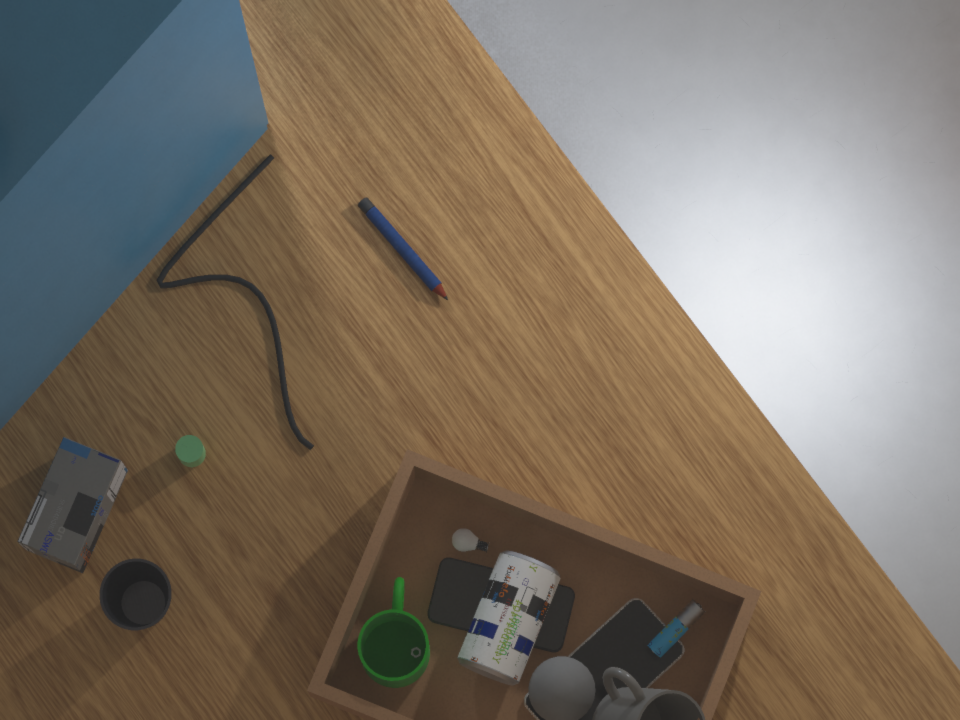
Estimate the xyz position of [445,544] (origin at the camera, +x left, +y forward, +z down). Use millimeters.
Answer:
(35, 3093, 188)

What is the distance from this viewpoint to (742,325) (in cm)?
388.8

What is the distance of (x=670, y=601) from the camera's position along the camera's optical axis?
308.3cm

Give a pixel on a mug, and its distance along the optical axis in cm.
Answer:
(394, 644), 306.9 cm

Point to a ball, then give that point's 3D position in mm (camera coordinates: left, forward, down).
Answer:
[561, 689], at (-80, 2991, 324)

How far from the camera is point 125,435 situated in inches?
122.68

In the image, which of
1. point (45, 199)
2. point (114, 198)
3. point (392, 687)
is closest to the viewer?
point (45, 199)

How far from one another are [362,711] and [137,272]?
52.0 centimetres

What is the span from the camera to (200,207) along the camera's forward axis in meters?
3.163

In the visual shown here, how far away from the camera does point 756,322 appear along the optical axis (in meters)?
3.889

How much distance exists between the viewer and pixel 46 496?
3.034 meters

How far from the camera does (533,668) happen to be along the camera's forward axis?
306.9cm

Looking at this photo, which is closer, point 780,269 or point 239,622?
point 239,622

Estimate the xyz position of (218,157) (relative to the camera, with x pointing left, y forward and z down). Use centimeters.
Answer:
(26.6, 309.0, -20.6)

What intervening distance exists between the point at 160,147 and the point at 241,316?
0.309 metres

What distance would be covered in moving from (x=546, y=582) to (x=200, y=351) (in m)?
0.436

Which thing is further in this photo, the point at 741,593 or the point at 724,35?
the point at 724,35

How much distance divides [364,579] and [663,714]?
0.329m

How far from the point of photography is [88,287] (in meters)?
3.016
